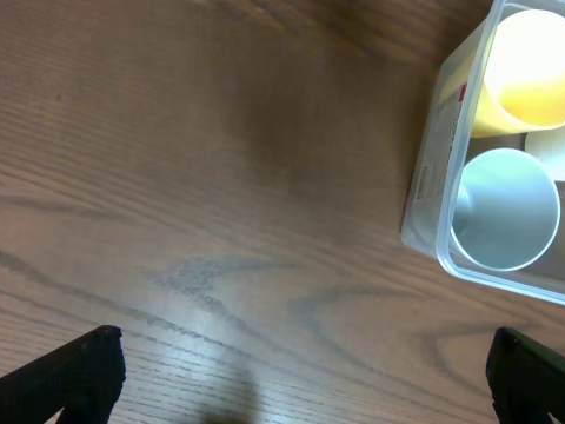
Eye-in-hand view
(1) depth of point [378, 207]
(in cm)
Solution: Somewhere near 31.5 cm.
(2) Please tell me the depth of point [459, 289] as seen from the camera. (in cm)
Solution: About 32.0 cm.
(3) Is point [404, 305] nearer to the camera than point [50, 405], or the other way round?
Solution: That's point [50, 405].
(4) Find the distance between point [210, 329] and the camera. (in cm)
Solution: Approximately 30.8 cm.
